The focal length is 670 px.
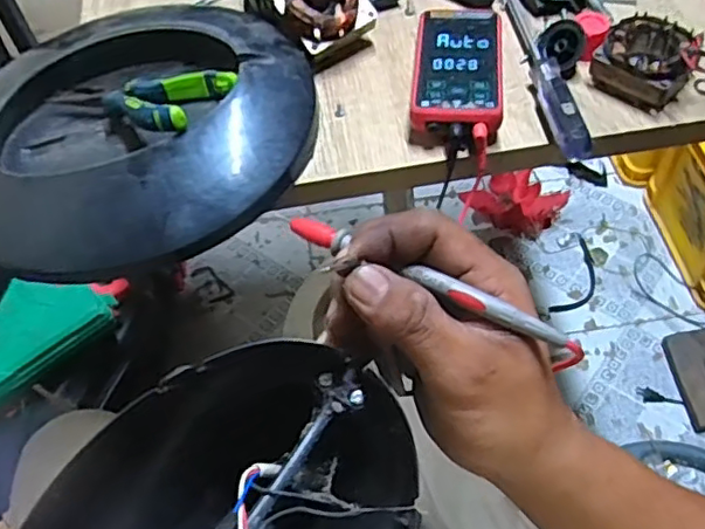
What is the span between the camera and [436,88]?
0.559 m

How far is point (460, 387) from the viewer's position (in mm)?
268

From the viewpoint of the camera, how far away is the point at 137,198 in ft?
1.705

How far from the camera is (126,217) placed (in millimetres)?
515

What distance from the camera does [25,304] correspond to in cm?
106.4

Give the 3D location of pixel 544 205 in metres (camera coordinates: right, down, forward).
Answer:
(0.406, -0.118, 1.382)

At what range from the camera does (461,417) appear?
0.275m

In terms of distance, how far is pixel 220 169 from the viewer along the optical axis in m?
0.529

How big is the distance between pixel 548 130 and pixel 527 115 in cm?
3.1

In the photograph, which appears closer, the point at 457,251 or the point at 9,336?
the point at 457,251

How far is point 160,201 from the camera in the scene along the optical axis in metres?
0.518

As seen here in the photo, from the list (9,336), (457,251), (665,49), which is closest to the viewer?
(457,251)

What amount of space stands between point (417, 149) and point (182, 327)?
843mm

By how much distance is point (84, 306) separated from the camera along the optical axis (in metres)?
1.071

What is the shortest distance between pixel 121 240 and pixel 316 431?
290mm

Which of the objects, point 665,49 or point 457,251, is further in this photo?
point 665,49

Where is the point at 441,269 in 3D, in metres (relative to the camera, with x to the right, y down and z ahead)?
(0.040, 0.003, 0.292)

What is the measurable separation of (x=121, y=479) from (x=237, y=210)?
25.4 cm

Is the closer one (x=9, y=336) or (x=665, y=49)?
(x=665, y=49)

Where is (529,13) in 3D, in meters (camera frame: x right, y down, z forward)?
(0.171, -0.233, 0.648)

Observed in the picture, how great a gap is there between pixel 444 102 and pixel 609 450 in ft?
1.067

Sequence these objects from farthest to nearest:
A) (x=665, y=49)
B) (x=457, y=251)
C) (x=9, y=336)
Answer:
(x=9, y=336) → (x=665, y=49) → (x=457, y=251)

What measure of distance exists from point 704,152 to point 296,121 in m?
0.930
